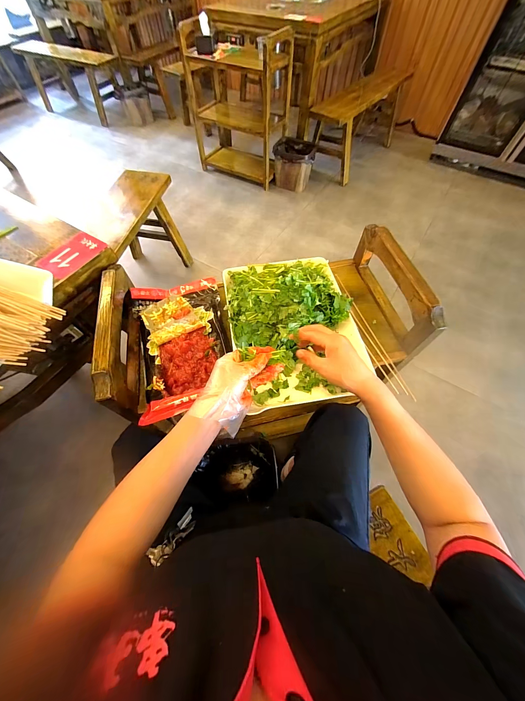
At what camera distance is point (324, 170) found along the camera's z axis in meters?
1.793

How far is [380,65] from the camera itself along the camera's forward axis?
6.225 ft

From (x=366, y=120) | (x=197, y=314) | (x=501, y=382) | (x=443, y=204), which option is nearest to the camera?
(x=197, y=314)

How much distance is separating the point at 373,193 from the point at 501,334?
1207 mm

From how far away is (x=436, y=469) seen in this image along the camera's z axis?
12.17 inches

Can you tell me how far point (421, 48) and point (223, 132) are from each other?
1454 mm

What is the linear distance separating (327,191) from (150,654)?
210.5cm

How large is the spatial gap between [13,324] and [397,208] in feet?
6.426

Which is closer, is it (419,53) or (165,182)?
(165,182)

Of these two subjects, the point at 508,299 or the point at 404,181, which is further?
the point at 404,181

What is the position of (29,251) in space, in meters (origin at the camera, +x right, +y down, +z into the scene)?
(-0.452, -0.191, 0.496)

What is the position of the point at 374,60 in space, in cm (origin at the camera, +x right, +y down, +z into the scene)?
(82.4, -212.3, 187.1)

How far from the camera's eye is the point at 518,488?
836 mm

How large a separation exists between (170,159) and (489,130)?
2198mm

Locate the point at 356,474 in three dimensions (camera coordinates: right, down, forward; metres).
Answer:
(0.190, 0.251, 0.518)

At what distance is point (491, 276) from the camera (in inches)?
47.86

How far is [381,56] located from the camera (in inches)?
73.86

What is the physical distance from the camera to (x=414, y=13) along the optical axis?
1688 millimetres

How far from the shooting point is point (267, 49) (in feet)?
4.183

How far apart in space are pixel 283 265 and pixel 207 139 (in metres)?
2.404

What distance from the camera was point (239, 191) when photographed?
1814mm

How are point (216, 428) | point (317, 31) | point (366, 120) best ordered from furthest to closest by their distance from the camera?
point (366, 120), point (317, 31), point (216, 428)

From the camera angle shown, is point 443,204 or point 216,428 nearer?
point 216,428
